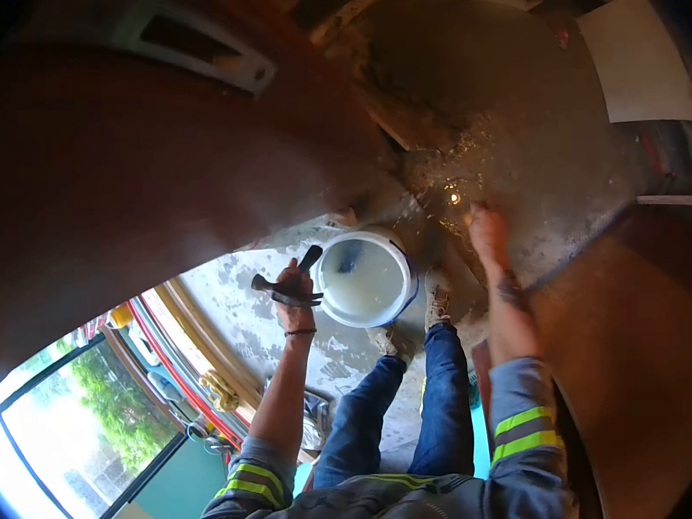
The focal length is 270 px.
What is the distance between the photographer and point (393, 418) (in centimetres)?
122.5

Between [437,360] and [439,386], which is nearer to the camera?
[439,386]

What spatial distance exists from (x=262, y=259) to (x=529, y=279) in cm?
119.3

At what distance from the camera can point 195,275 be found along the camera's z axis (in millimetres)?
1318

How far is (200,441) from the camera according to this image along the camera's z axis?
151.6 cm

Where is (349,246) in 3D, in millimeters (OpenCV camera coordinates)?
(11, -39, 816)

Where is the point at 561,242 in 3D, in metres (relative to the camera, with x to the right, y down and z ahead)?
(0.914, -0.079, 0.852)

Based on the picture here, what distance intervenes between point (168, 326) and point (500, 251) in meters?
1.71

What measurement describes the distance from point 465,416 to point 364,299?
48.0cm

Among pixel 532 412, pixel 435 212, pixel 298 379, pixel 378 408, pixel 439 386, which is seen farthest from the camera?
pixel 435 212

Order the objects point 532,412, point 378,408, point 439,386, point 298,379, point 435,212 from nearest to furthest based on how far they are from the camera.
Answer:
point 532,412
point 298,379
point 439,386
point 378,408
point 435,212

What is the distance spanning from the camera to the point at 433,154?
919 mm

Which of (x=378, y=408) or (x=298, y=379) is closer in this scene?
(x=298, y=379)

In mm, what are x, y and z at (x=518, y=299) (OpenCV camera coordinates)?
(289, 64, 376)

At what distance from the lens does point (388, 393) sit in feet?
2.43

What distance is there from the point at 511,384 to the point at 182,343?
1.66 m

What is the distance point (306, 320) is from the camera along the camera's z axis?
1.576ft

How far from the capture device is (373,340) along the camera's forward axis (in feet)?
3.52

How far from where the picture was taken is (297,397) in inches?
16.39

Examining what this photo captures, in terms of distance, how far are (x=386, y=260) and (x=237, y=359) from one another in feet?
3.71

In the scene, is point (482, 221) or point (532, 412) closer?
point (532, 412)

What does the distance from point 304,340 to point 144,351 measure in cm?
193.7

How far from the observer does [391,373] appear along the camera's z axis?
32.61 inches
